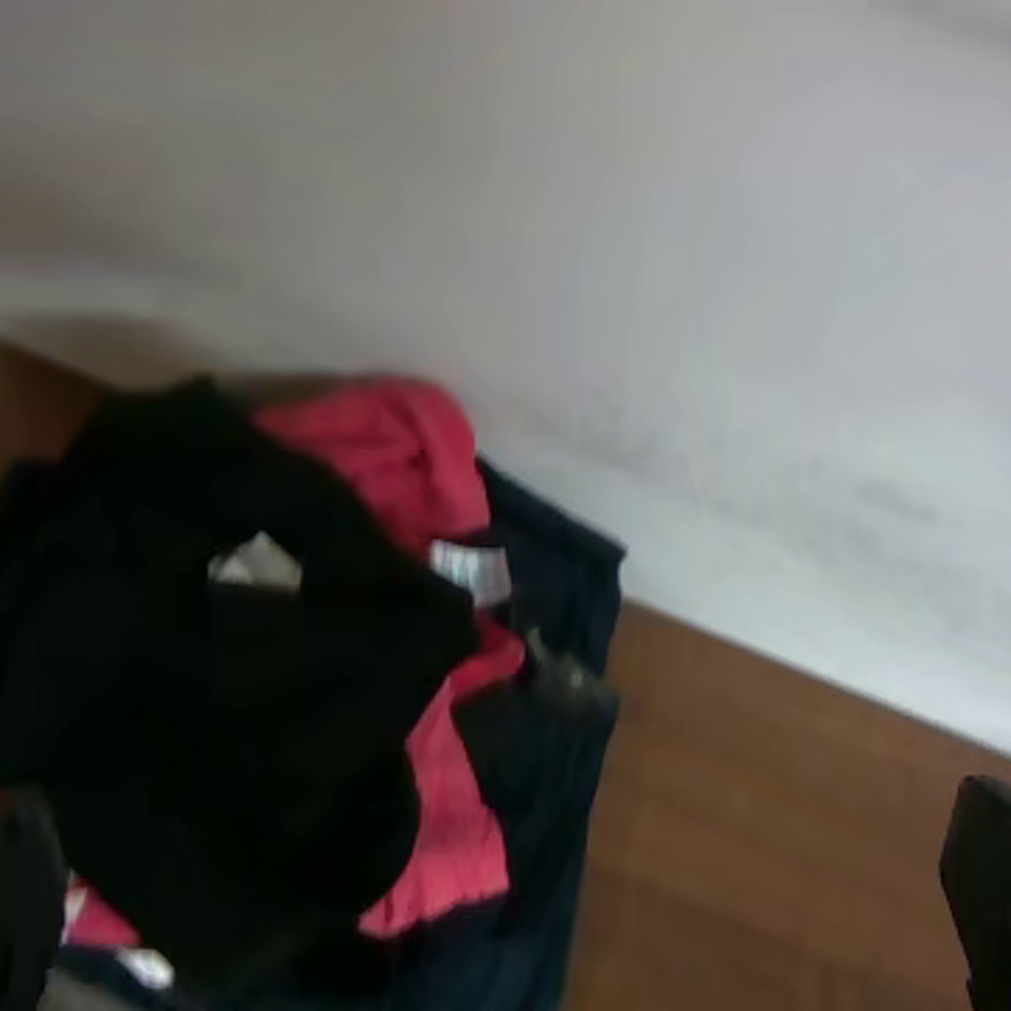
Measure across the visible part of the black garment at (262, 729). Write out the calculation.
Physical size ~ 20.3 cm
Edges: (0, 489), (406, 861)
Size in pixels = sqrt((406 - 0)**2 + (861 - 489)**2) = 551 px
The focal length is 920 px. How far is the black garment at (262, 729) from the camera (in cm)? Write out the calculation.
Depth = focal length * physical size / size in pixels = 920 * 20.3 / 551 = 33.9 cm
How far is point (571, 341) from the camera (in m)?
0.400
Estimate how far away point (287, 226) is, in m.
0.402
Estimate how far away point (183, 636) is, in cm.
32.7
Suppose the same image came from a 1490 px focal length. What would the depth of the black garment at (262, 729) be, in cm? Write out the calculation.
Depth = focal length * physical size / size in pixels = 1490 * 20.3 / 551 = 54.9 cm
